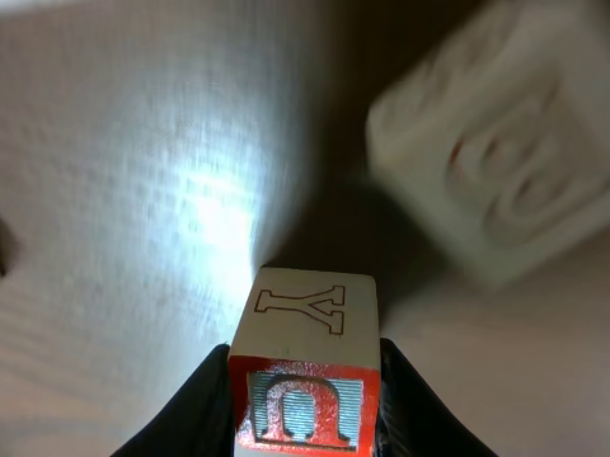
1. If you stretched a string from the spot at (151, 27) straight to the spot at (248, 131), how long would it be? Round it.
3 centimeters
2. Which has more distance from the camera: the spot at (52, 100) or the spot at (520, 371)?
The spot at (520, 371)
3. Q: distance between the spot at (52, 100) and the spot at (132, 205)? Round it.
3 centimeters
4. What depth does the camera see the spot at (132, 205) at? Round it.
10 centimeters
